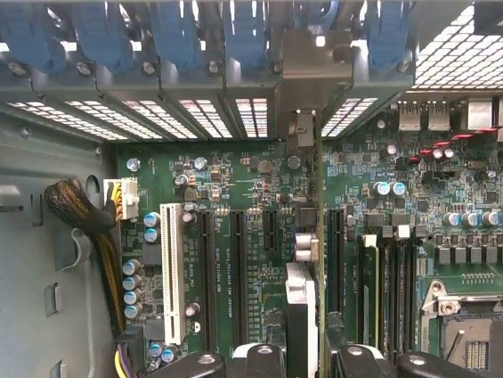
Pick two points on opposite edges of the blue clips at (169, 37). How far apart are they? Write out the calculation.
Real size ≈ 1.2 cm
Opposite edges: (155, 41), (196, 32)
Apparent size = √((196 − 155)² + (41 − 32)²) = 42 px
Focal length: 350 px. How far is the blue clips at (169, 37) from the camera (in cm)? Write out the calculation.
Distance = focal length × real size / apparent size = 350 × 1.2 / 42 = 10.0 cm
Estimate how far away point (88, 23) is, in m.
0.094
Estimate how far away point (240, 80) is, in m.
0.112
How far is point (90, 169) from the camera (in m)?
0.200
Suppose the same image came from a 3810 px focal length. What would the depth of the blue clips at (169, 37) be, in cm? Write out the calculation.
Distance = focal length × real size / apparent size = 3810 × 1.2 / 42 = 108.9 cm
